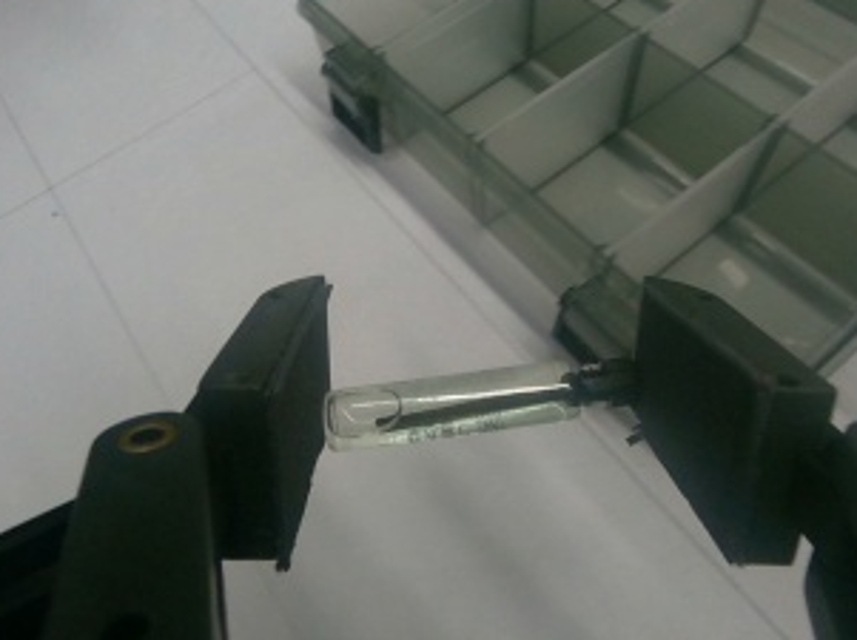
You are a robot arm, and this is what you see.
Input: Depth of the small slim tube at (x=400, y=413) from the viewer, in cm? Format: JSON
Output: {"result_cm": 8.2}
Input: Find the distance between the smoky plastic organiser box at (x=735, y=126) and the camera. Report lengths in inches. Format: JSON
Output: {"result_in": 6.8}
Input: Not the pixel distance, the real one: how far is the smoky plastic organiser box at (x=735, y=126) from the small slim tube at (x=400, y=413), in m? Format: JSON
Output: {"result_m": 0.143}
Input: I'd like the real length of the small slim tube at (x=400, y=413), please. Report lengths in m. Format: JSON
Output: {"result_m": 0.034}
